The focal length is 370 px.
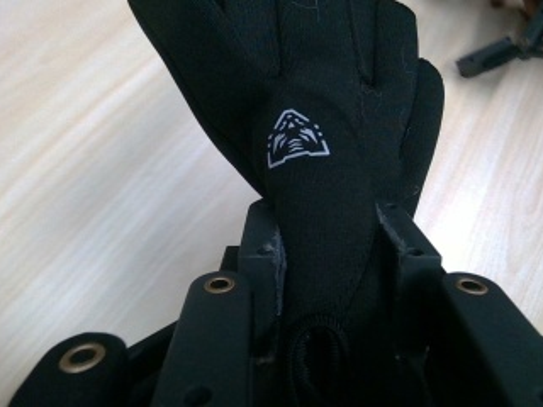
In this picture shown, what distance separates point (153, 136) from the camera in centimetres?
25.2

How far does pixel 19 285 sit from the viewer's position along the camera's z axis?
0.21 metres

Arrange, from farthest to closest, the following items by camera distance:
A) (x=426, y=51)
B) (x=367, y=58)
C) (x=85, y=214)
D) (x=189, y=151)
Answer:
(x=426, y=51)
(x=189, y=151)
(x=85, y=214)
(x=367, y=58)

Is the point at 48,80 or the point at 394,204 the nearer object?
the point at 394,204

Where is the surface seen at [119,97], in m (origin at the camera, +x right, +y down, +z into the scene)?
(-0.104, -0.073, 0.259)

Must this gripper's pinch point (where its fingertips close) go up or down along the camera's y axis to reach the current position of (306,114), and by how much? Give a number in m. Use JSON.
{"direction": "up", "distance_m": 0.031}

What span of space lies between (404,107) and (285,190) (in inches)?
2.30

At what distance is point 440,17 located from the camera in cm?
32.7

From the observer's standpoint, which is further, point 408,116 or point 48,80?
point 48,80

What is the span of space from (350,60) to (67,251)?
193mm

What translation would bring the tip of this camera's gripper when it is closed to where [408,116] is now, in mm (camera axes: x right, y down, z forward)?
(31, -37, 10)

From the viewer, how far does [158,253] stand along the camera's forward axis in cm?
22.5

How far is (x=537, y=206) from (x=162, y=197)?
0.891ft

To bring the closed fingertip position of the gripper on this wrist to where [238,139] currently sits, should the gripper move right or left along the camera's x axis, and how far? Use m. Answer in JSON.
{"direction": "left", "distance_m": 0.026}

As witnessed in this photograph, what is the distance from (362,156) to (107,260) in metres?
0.18

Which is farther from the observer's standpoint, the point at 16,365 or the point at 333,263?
the point at 16,365

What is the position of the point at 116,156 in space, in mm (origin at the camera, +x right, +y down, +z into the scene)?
(-100, -30, 244)

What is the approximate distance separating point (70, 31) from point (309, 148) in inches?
10.41

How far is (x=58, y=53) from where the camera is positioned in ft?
0.87

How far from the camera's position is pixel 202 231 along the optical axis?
0.23 m

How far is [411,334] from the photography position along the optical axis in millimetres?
79

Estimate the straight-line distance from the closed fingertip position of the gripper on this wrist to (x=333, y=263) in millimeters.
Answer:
30

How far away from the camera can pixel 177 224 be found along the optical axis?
0.23 meters

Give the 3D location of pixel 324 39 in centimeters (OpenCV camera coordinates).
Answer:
(1.6, -5.0, 11.2)

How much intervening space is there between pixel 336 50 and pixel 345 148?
0.04 metres

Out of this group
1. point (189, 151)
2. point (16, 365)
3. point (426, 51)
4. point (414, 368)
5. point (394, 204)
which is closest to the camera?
point (414, 368)

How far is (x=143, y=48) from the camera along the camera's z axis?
27.6 cm
